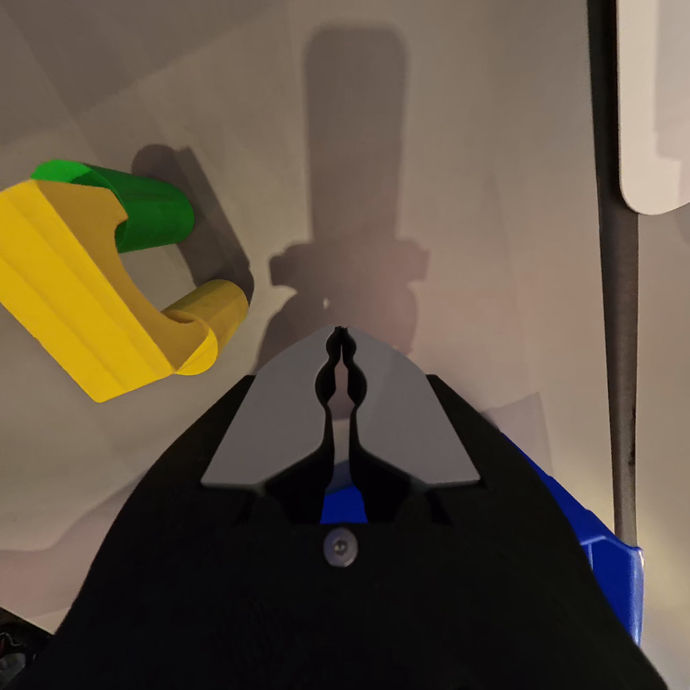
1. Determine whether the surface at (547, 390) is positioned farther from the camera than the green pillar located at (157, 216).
yep
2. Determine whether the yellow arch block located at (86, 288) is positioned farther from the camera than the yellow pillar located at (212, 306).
nope
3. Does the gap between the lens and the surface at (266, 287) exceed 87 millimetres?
yep
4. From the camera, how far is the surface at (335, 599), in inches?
approx. 1.7 inches
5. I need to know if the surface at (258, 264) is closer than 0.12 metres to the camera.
nope
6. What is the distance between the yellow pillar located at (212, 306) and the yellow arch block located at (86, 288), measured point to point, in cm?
approx. 5.5 centimetres
